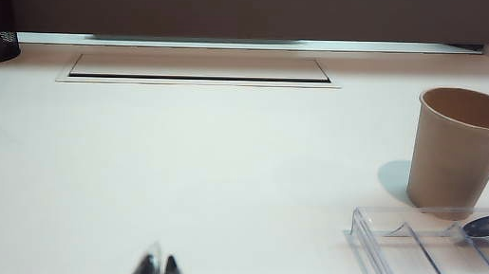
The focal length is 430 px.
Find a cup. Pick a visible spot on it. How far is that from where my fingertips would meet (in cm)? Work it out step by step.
Where the fingertips would meet: at (157, 273), depth ≈ 9.5 cm
Cup: at (454, 152), depth ≈ 33.5 cm
Ahead = object depth - fingertip depth = 33.5 - 9.5 = 24.0 cm
Right of the fingertips ≈ 20.6 cm
Down from the fingertips ≈ 0.2 cm
Total distance = sqrt(ahead^2 + right^2 + down^2) = sqrt(24.0^2 + 20.6^2 + 0.2^2) = 31.6 cm
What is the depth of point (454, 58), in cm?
72.3
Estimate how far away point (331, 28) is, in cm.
70.3
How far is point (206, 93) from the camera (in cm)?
56.7
